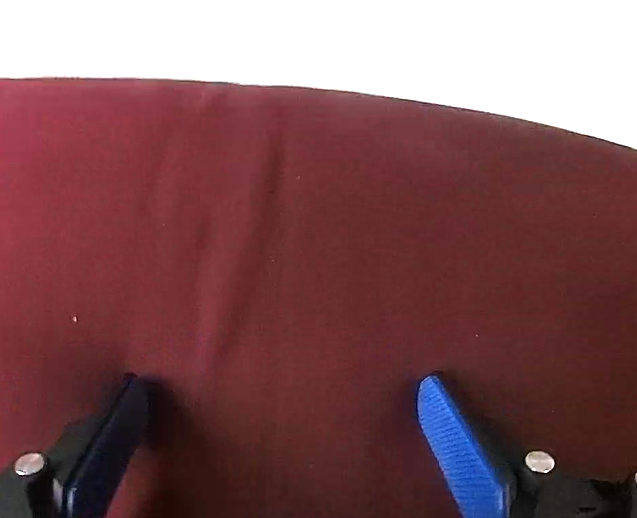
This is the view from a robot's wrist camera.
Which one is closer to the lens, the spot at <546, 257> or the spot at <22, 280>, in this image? the spot at <22, 280>
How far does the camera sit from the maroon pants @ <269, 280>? 110 mm
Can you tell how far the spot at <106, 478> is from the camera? 71 mm
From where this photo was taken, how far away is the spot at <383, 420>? 103 mm
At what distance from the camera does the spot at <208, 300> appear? 106 mm
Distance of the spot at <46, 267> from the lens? 103 mm
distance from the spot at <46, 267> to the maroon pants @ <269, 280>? 66 mm
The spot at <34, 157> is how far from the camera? 114 mm
